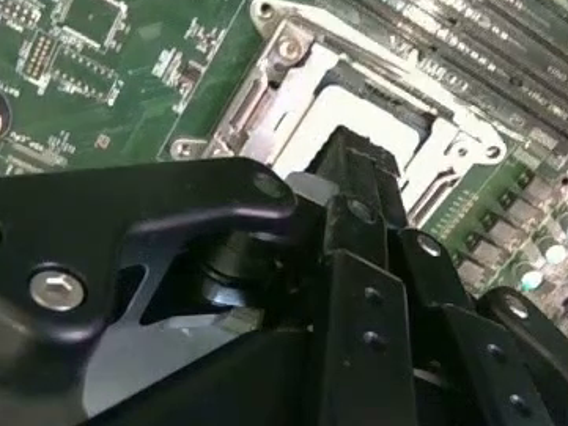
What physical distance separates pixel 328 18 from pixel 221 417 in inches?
6.05

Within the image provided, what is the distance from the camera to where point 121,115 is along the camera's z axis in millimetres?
215

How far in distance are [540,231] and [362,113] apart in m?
0.090

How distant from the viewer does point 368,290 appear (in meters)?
0.097

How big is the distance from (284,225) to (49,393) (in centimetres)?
5.1

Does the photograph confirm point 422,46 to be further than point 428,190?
No

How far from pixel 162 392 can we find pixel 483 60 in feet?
0.558

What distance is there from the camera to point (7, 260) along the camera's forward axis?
0.073 meters

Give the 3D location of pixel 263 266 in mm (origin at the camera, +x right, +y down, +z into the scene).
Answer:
(-4, 10, 114)

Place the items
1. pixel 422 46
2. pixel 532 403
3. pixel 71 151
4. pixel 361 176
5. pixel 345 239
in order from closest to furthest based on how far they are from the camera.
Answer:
pixel 532 403 → pixel 345 239 → pixel 361 176 → pixel 422 46 → pixel 71 151

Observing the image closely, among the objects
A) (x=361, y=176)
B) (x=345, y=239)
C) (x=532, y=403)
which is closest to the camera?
(x=532, y=403)

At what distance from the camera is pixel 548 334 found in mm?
115

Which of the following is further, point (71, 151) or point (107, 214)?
point (71, 151)

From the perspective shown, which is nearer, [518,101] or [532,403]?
[532,403]

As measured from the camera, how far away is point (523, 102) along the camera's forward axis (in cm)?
21.1

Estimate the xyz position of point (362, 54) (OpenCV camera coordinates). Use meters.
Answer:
(0.026, -0.052, 0.203)

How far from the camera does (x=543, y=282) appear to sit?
251 mm

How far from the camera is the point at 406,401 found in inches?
3.05

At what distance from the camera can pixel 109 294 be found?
77 millimetres

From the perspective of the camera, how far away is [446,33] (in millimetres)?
199

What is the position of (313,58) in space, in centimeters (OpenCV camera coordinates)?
(1.0, -4.9, 19.9)

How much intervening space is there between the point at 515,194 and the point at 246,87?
10.6 cm

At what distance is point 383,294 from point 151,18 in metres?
0.139
